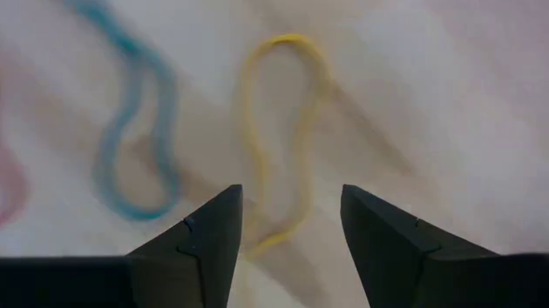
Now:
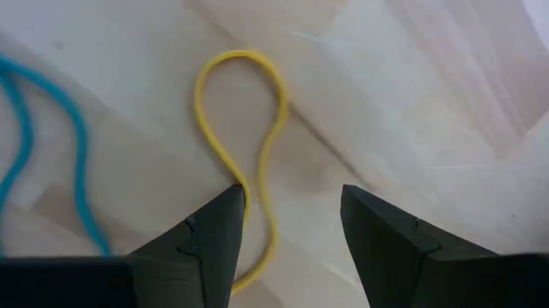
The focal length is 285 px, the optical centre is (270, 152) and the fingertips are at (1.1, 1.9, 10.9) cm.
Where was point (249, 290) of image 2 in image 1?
[280, 248]
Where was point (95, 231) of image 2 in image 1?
[169, 175]
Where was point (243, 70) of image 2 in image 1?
[289, 54]
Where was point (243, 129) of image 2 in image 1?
[287, 103]
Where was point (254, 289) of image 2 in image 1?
[285, 249]
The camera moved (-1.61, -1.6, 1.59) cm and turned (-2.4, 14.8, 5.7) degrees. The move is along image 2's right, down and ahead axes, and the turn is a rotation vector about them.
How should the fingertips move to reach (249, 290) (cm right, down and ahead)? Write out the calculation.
Same point in image 1: (280, 248)
Lens distortion: small
Corrected for the turn = (280, 248) rotated by (2.4, -14.8, -5.7) degrees = (215, 239)
Disparity in y = 239 - 290 = -51 px
Pixels from centre = 239 - 152 = 87 px
Depth = (focal length * move down - pixels from centre * move ahead) / disparity = (285 * (-1.6) - 87 * 1.59) / (-51) = (-456 - 138.33) / (-51) = -594.33 / (-51) = 11.7 cm
Right of the camera = (x - centre x) * depth / focal length = (249 - 270) * 11.7 / 285 = -0.9 cm
Down from the camera = (y - centre y) * depth / focal length = (290 - 152) * 11.7 / 285 = 5.7 cm
From the fingertips = (right, down, depth) - fingertips = (-0.9, 5.7, 11.7) - (1.1, 1.9, 10.9) = (-2.0, 3.8, 0.8) cm
Between the fingers? no
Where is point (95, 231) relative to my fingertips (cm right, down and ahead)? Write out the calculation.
Same point in image 1: (169, 175)
Lens distortion: small
Corrected for the turn = (169, 175) rotated by (2.4, -14.8, -5.7) degrees = (79, 181)
Disparity in y = 181 - 231 = -50 px
Pixels from centre = 181 - 152 = 29 px
Depth = (focal length * move down - pixels from centre * move ahead) / disparity = (285 * (-1.6) - 29 * 1.59) / (-50) = (-456 - 46.11) / (-50) = -502.11 / (-50) = 10.0 cm
Right of the camera = (x - centre x) * depth / focal length = (95 - 270) * 10.0 / 285 = -6.1 cm
Down from the camera = (y - centre y) * depth / focal length = (231 - 152) * 10.0 / 285 = 2.8 cm
From the fingertips = (right, down, depth) - fingertips = (-6.1, 2.8, 10.0) - (1.1, 1.9, 10.9) = (-7.2, 0.9, -0.9) cm
Between the fingers? no
